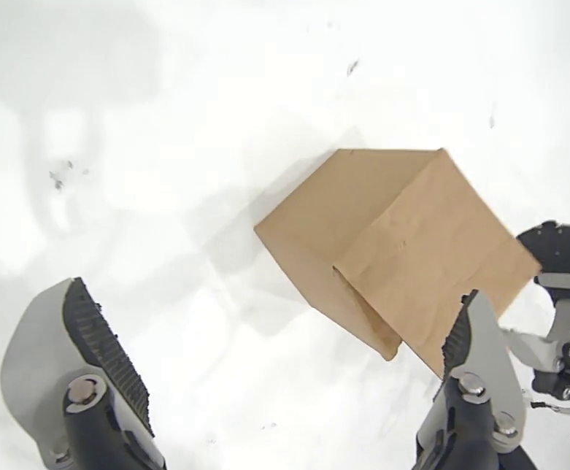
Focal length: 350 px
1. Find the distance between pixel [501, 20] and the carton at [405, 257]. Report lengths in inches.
9.9 inches
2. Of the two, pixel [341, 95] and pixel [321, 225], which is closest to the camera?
pixel [321, 225]
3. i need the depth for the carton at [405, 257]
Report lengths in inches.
6.2 inches
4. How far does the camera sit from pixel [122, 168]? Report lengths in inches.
6.9 inches
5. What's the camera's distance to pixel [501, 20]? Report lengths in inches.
11.2 inches
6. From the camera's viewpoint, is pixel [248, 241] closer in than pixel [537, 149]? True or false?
true
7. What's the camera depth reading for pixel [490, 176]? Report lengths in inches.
12.8 inches
